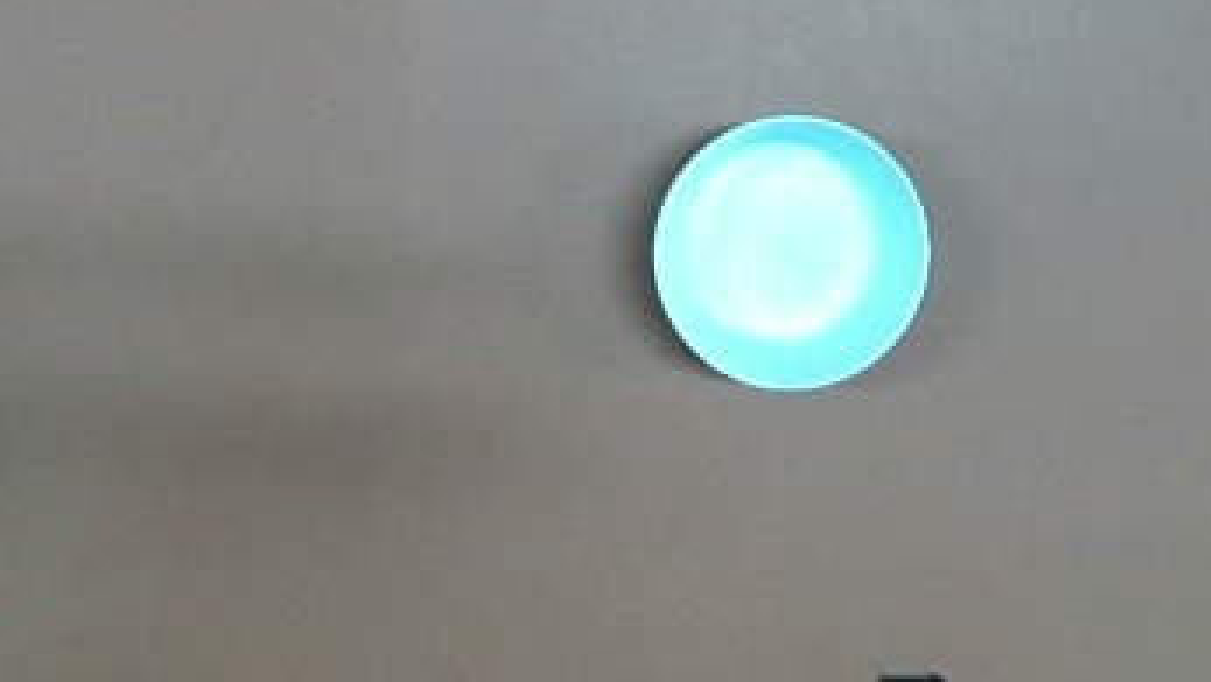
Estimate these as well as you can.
if the fingers only open to 10 inches, is the blue bowl located at x=792, y=257 too wide for them?
no
which direction does the blue bowl located at x=792, y=257 have to move sideways to be centered in the pic?
left
